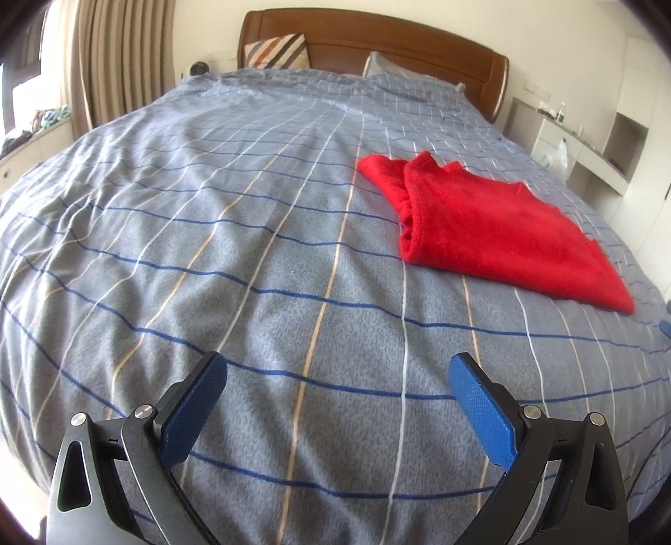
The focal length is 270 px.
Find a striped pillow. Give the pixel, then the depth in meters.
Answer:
[278, 52], 1.226 meters

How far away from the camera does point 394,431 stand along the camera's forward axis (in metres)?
0.107

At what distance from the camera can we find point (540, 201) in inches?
13.71

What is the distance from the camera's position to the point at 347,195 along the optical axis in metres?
0.255

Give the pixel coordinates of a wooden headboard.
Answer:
(383,36)

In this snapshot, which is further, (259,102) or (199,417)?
(259,102)

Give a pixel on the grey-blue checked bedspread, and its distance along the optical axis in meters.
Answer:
(235, 215), 0.206 meters

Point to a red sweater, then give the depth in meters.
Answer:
(483, 223), 0.215 meters

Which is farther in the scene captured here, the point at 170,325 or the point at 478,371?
the point at 170,325

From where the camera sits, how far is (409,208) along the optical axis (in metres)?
0.214

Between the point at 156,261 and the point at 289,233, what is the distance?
10.3 centimetres

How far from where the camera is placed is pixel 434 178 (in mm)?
315

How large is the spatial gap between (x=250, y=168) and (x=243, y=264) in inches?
6.24

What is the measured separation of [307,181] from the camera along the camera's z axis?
0.269m

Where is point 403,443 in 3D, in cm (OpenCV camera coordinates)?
(3.1, 7.9, 10.2)

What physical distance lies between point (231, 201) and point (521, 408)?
244 millimetres

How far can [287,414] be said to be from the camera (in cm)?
10.8

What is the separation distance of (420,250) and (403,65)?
68.65 inches

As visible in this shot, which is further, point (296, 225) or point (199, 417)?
point (296, 225)

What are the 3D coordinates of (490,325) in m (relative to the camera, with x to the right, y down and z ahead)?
(0.104, 0.035, 0.157)

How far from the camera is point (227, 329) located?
134 mm
